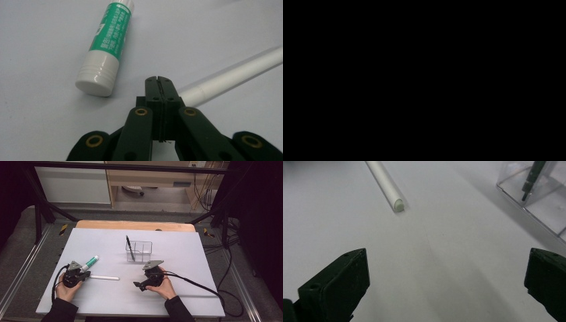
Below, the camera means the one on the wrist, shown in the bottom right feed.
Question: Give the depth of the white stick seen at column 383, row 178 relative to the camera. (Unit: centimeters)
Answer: 20 cm

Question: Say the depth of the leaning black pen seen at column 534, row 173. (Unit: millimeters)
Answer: 149 mm

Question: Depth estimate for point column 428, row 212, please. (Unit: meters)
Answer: 0.18 m

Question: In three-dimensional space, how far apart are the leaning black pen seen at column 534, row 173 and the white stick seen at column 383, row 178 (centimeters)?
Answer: 16 cm

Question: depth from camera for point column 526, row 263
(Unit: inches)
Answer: 6 in

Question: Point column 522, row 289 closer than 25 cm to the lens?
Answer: yes

